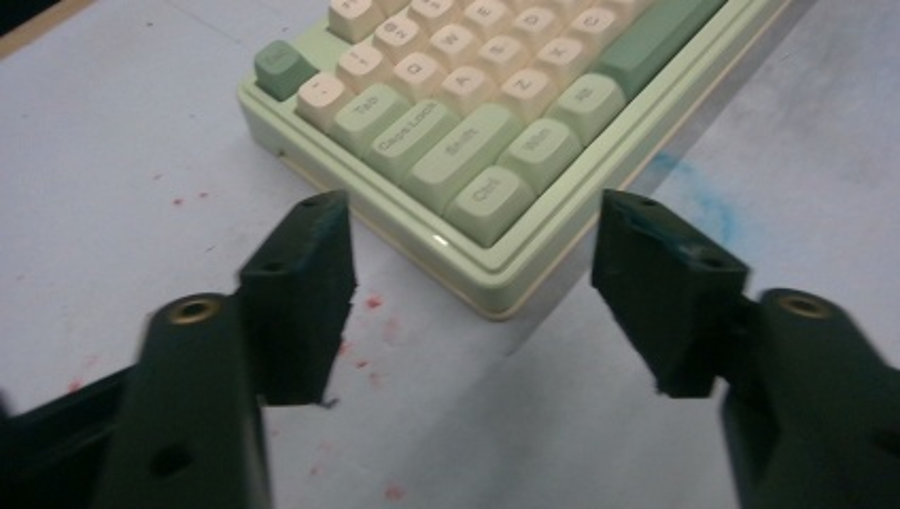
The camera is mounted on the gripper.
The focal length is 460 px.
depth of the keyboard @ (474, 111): 15.0 cm
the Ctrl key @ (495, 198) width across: 2.1 cm
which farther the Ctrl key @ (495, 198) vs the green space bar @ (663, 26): the green space bar
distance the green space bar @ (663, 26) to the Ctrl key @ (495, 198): 8.9 cm
